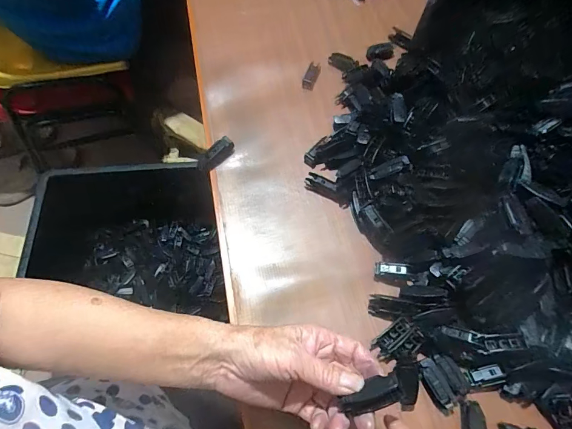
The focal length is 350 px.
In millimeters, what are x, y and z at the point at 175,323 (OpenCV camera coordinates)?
(-94, 93, 298)

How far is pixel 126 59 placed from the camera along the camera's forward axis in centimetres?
85.4

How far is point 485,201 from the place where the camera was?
14.94 inches

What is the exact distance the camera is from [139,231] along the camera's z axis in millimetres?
973

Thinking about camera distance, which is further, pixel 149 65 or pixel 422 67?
pixel 149 65

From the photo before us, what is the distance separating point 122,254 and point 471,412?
2.860 feet

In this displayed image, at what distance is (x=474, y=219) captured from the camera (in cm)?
38.0

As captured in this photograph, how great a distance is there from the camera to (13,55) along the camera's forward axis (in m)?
0.80

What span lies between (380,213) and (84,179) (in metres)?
0.84

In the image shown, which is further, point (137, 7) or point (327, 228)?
point (137, 7)

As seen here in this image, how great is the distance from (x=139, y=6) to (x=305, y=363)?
83.5 centimetres

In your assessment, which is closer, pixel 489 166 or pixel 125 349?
pixel 125 349

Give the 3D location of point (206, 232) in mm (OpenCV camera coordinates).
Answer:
(-224, 52, 987)

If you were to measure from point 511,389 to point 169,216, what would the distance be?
0.90 meters

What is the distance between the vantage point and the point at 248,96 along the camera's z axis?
53.4 centimetres

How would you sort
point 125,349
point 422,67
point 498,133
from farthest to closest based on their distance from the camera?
point 422,67 > point 498,133 > point 125,349

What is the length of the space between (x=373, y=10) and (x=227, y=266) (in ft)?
1.89

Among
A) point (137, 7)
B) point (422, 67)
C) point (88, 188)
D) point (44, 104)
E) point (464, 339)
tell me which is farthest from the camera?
point (88, 188)

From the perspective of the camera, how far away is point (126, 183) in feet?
3.19

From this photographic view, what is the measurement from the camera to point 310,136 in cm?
50.9

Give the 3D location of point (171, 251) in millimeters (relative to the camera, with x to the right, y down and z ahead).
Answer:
(-314, 100, 955)

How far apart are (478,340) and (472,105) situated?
11.35 inches

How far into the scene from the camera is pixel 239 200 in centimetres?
45.4
